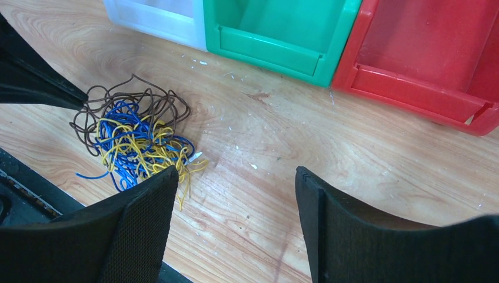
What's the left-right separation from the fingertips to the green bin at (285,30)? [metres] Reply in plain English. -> The lateral shift required before the jaws line up with the green bin at (285,30) is 0.044 metres right.
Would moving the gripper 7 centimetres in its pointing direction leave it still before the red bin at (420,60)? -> Yes
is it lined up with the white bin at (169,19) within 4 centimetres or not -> No
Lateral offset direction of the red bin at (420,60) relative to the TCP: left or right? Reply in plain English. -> Relative to the gripper, the red bin at (420,60) is on the right.
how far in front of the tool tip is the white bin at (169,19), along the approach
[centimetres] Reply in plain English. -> Moving straight along its axis, the tool tip reaches the level of the white bin at (169,19) after 16.3 centimetres.
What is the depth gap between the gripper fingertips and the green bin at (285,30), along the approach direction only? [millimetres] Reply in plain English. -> The approach-axis offset between the TCP and the green bin at (285,30) is 170 millimetres.
